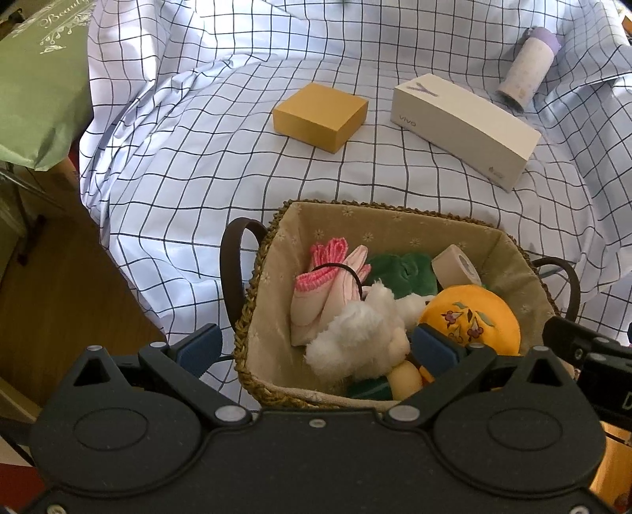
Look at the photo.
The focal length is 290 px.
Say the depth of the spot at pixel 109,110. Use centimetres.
roughly 27.2 centimetres
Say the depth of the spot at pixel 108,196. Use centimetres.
roughly 31.9 centimetres
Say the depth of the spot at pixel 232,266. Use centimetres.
roughly 16.4 centimetres
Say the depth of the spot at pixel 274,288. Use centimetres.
roughly 19.8 centimetres
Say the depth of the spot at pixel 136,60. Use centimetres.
roughly 29.8 centimetres
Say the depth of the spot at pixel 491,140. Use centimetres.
roughly 25.7 centimetres
